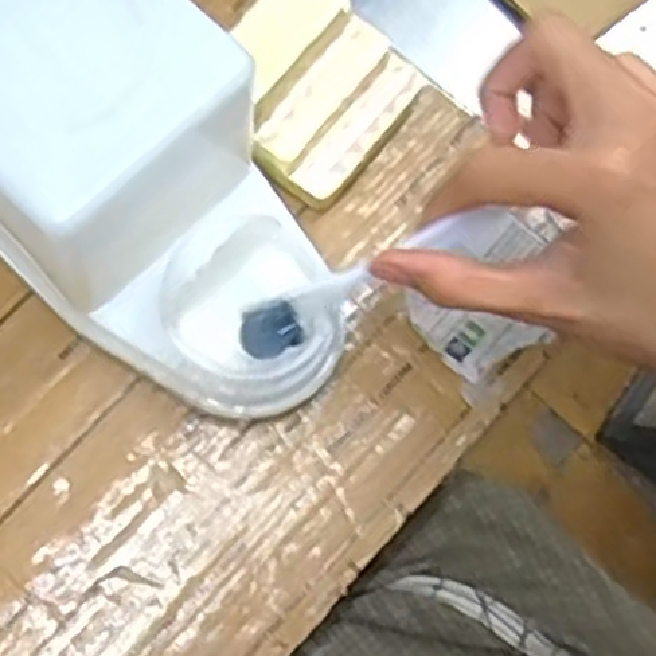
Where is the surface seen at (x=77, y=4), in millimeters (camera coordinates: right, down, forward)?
(-86, -110, 322)

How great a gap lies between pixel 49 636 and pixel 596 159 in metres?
0.260

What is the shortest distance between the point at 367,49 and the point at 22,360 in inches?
7.98

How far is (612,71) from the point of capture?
1.083 ft

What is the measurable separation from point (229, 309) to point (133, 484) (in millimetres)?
80

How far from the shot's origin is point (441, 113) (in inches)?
17.57

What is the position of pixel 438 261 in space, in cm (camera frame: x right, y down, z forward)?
(3.7, -2.3, 34.5)

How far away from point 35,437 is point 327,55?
0.670ft

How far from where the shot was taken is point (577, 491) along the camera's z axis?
4.029 ft

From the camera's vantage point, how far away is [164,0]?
0.332 metres

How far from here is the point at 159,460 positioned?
1.261ft

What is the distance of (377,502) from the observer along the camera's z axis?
0.393 meters

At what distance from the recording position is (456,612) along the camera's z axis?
45.1 cm

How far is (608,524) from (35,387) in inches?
38.77

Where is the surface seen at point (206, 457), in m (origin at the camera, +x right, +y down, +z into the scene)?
(-0.050, 0.053, 0.388)

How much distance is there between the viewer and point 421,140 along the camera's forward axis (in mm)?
446

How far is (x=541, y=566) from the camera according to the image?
1.653 ft
